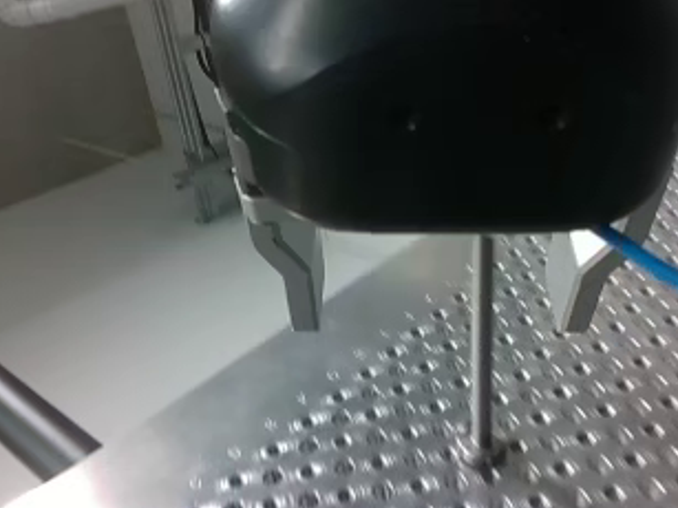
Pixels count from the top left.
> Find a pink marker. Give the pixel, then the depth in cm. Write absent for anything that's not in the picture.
absent
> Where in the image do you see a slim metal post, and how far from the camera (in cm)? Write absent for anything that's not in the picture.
(x=482, y=367), 24.4 cm
